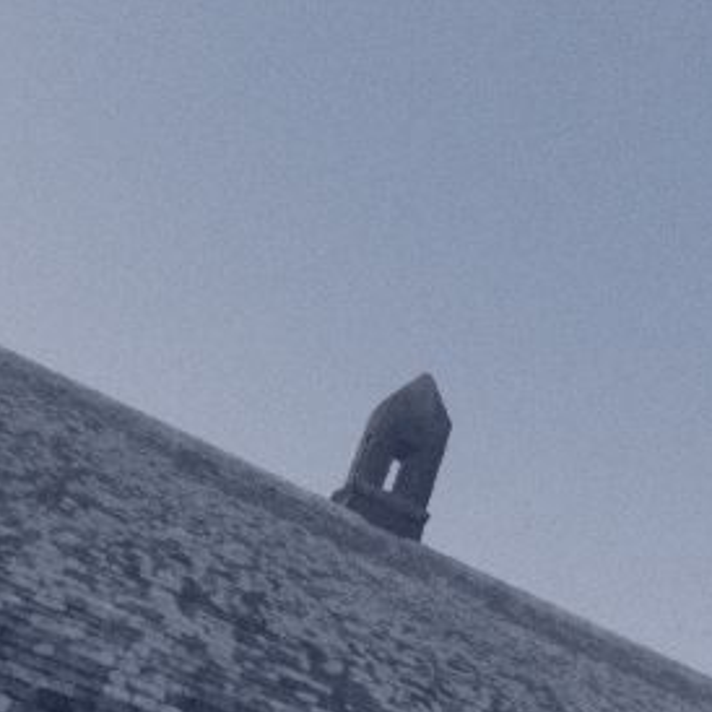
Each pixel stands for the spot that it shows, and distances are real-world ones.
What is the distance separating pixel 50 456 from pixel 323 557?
515cm

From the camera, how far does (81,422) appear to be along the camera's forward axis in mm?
15521

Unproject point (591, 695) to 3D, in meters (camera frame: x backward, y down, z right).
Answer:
(-15.83, 6.77, 4.67)

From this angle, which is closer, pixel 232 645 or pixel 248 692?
pixel 248 692

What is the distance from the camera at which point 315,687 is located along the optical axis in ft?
38.2

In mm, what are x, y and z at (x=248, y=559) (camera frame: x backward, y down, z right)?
(-14000, 3509, -1768)

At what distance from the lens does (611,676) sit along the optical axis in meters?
17.1

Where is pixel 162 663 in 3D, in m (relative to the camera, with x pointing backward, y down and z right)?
(-10.50, 3.94, -2.41)

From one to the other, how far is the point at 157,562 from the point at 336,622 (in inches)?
124

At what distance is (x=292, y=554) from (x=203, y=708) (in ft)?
16.2

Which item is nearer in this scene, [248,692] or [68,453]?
[248,692]

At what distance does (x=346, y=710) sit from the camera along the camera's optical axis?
11.5m

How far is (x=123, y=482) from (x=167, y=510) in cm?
90

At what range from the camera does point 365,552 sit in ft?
54.9

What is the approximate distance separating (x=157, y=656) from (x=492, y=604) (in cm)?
892

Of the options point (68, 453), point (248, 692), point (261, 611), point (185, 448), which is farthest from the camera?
point (185, 448)

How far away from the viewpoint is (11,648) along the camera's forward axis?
957cm

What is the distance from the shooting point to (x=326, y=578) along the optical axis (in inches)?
584

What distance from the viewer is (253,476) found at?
55.4 feet

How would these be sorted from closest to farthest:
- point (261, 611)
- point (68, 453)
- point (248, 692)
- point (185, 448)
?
point (248, 692), point (261, 611), point (68, 453), point (185, 448)

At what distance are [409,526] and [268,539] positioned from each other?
12.9 ft

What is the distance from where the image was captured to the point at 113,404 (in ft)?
54.2
